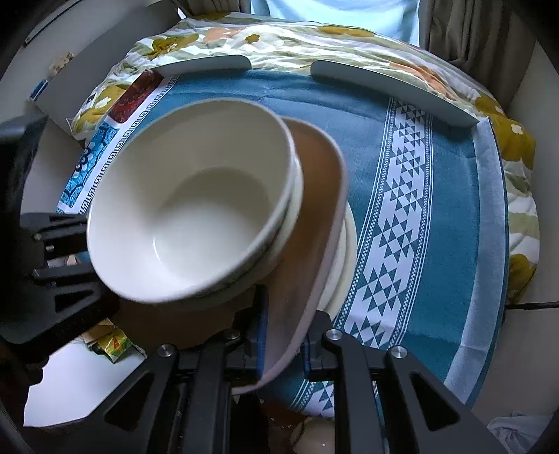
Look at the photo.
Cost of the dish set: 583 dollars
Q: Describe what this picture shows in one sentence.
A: A black gripper reaches toward white bowls and a brown dish stacked together on a blue cloth with a white and blue patterned band, with a floral fabric behind it.
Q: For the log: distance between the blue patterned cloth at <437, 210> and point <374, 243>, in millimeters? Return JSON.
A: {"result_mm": 88}
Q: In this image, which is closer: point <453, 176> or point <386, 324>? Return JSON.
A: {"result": "point <386, 324>"}
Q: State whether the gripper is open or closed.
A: The gripper is open, with its black fingers spread apart around the edge of the dishes.
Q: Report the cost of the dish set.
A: The dish set costs 583 dollars.
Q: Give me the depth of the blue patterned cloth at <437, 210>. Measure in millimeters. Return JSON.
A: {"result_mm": 184}
